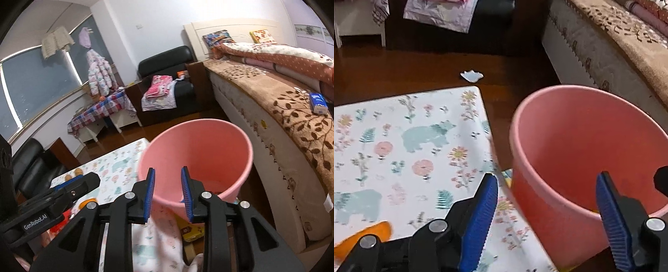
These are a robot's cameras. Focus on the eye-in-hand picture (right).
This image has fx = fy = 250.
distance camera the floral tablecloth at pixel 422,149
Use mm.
~280 mm
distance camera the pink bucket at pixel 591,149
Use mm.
~394 mm
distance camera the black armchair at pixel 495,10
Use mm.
~1198 mm
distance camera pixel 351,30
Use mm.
~1275 mm
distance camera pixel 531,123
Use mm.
~319 mm
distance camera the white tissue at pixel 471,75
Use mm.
~1242 mm
